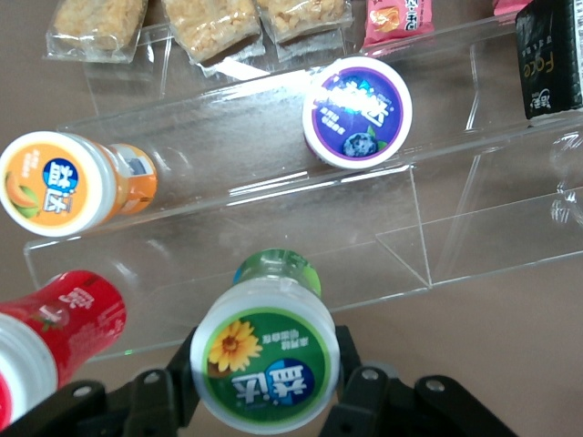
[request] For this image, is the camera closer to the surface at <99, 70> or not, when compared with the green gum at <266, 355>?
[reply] no
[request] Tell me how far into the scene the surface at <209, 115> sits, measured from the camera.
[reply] 33.7 centimeters
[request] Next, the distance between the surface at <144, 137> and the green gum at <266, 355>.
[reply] 28.7 centimeters
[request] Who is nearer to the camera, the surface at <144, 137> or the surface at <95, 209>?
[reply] the surface at <95, 209>
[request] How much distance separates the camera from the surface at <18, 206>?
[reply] 18.0 centimeters
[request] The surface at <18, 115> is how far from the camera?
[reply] 34.3 centimeters
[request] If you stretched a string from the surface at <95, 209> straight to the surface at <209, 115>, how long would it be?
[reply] 18.4 centimeters
